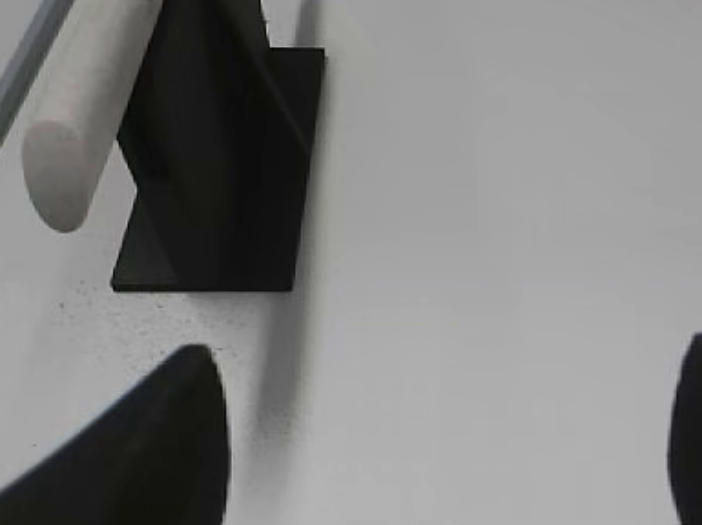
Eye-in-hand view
- L/R offset to the knife handle: Left by 101 mm.
- gripper advance to level with the knife handle: 140 mm.
